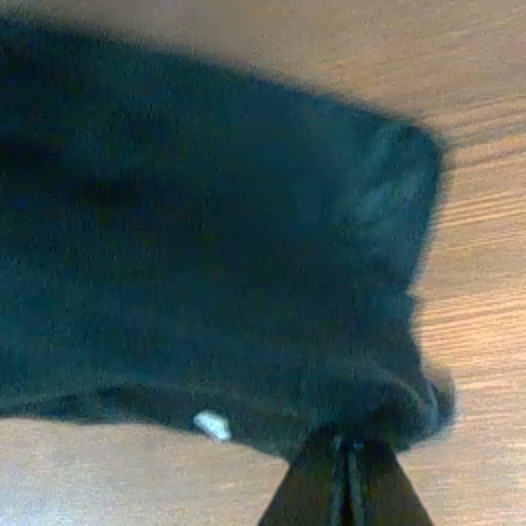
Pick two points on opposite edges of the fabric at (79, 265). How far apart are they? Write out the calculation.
Actual size ≈ 21.5 cm
Opposite edges: (75, 420), (86, 36)
Size in the image = sqrt((86 - 75)^2 + (420 - 36)^2) = 384 px
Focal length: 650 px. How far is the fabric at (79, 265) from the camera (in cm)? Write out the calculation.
Distance from the camera = focal length * actual size / size in the image = 650 * 21.5 / 384 = 36.4 cm
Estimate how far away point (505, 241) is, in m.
0.306
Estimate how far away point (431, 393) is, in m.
0.304
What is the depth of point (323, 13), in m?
0.346
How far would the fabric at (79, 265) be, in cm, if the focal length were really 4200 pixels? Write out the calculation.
Distance from the camera = focal length * actual size / size in the image = 4200 * 21.5 / 384 = 235.2 cm
